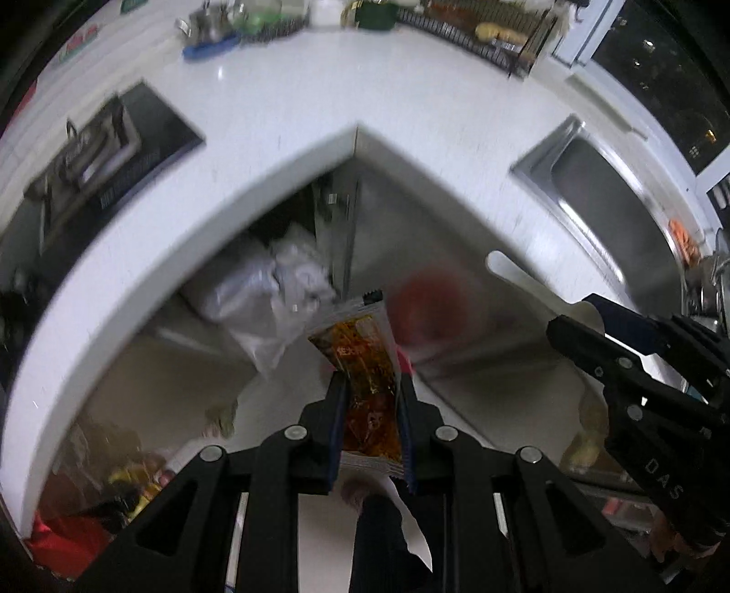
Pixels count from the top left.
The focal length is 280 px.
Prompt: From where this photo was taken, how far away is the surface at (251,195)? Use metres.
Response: about 0.206 metres

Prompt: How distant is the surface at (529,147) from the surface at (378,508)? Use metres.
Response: about 0.896 metres

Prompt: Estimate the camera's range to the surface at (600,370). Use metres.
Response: about 0.087 metres

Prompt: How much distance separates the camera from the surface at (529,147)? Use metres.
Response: about 0.265 metres

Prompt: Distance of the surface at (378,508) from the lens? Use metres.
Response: about 0.660 metres

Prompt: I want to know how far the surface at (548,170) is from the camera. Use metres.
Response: about 0.254 metres

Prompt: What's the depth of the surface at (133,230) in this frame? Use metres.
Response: about 0.176 metres

